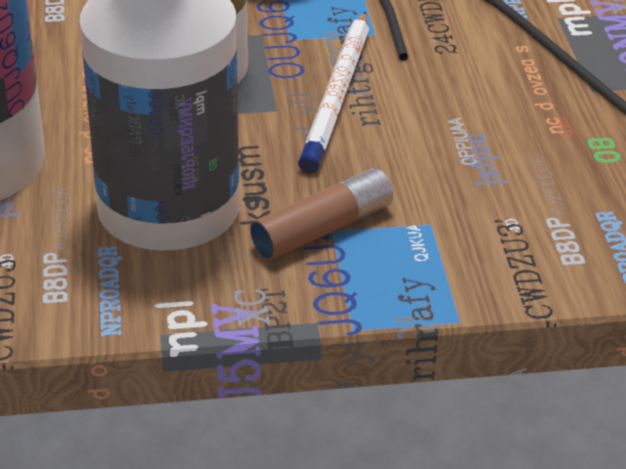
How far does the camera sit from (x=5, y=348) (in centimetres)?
62.6

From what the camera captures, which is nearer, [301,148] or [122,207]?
[122,207]

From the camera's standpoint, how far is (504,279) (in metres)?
0.662

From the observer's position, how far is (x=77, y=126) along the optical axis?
29.28 inches

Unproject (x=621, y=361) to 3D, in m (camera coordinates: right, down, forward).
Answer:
(0.131, 0.054, 0.661)

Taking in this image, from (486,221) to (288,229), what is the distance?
0.093 meters

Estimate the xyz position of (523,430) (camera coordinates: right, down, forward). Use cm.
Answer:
(24.0, 22.3, 177.7)

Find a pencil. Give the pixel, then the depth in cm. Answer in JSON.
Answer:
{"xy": [334, 97], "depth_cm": 74.9}

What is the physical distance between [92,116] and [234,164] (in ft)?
0.213

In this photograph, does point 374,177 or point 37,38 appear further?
point 37,38

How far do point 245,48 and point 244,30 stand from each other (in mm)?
11

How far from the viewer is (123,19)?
0.612 metres

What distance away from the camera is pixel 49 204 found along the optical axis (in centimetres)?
69.7

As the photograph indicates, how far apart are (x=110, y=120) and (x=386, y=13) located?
0.229m

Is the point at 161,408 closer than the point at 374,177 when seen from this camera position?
No

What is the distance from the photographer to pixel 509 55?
2.616ft

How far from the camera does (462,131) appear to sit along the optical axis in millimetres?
745

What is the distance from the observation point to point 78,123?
2.446ft
